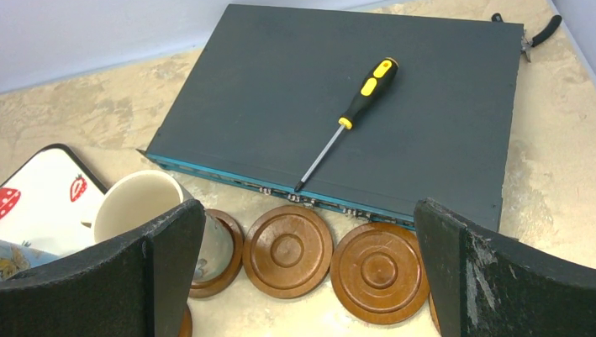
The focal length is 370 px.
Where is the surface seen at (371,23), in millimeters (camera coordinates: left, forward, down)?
(-104, 507, -203)

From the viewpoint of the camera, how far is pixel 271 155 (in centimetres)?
45.3

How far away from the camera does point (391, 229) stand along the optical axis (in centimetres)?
40.9

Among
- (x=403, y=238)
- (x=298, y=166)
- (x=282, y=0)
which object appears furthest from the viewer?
(x=282, y=0)

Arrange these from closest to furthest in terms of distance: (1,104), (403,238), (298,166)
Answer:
(403,238) < (298,166) < (1,104)

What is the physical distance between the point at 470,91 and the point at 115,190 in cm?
40.2

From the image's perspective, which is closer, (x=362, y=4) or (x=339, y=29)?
(x=339, y=29)

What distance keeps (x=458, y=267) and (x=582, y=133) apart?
16.90 inches

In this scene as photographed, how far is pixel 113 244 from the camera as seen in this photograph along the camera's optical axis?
98 mm

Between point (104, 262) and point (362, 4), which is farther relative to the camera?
point (362, 4)

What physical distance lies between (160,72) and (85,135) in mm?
160

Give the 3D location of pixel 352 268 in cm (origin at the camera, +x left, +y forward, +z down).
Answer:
(-6.1, 40.3, 11.1)

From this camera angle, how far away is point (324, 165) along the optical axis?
428mm

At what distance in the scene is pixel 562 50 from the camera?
0.467 meters

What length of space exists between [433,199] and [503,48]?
22.2cm

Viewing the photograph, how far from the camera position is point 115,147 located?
58.1 centimetres

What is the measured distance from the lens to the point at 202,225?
5.92 inches

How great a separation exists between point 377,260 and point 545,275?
0.344 metres

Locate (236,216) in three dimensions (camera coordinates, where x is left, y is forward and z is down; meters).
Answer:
(0.079, 0.477, 0.062)

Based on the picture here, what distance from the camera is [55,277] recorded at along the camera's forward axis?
0.073 meters

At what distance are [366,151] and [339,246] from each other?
114 mm

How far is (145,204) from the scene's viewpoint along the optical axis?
0.375 meters

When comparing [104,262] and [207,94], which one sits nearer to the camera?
[104,262]
